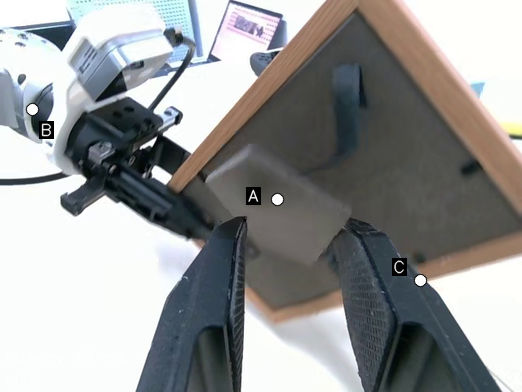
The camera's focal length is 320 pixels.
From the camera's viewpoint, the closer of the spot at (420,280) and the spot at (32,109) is the spot at (420,280).
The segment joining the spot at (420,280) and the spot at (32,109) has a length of 22.2cm.
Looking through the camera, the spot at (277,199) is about 10.5cm away.
